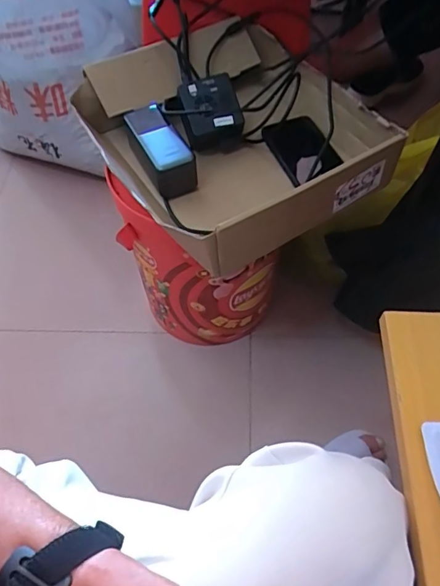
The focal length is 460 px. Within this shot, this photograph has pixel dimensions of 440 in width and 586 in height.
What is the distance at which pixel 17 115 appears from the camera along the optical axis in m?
0.963

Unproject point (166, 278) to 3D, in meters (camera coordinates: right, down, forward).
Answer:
(-0.082, -0.022, 0.717)

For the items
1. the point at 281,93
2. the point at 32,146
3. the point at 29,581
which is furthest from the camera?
the point at 32,146

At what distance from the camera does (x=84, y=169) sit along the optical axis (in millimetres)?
1067

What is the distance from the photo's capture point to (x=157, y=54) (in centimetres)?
67.7

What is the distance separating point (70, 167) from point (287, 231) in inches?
28.50

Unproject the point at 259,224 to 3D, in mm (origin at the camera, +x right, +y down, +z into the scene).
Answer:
(42, -73, 499)

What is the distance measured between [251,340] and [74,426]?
0.371m

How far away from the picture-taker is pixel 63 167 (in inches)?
42.93

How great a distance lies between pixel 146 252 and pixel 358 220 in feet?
1.314

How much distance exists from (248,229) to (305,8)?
65.3cm

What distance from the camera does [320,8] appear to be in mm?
1600

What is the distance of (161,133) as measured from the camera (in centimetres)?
60.8

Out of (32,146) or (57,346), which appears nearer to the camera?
(57,346)

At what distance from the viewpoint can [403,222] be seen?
0.688 meters

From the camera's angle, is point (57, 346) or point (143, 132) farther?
point (57, 346)

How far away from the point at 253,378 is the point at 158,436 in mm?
216

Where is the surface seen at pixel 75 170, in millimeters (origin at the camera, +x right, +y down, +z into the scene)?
(-339, -287, 1091)

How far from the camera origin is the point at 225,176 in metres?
0.641

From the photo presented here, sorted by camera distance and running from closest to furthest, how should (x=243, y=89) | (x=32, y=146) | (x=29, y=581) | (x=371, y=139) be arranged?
1. (x=29, y=581)
2. (x=371, y=139)
3. (x=243, y=89)
4. (x=32, y=146)

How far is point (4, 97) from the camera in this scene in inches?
37.20

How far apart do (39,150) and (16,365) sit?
487 mm
